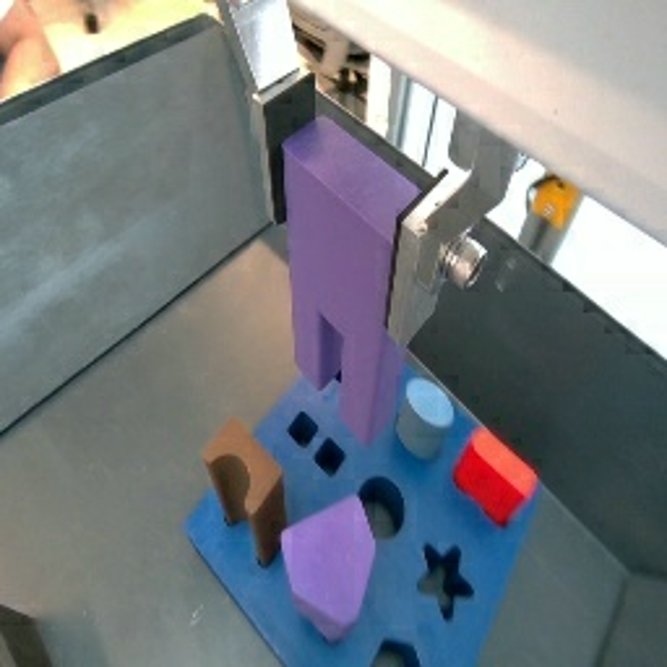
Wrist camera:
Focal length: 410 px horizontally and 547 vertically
Depth estimate for the purple block seen at (329, 553), please.
23.9 centimetres

Depth estimate for the brown block seen at (246, 478), please.
28.3 centimetres

Check whether the width of the purple block seen at (329, 553) is under 7.9 centimetres.
yep

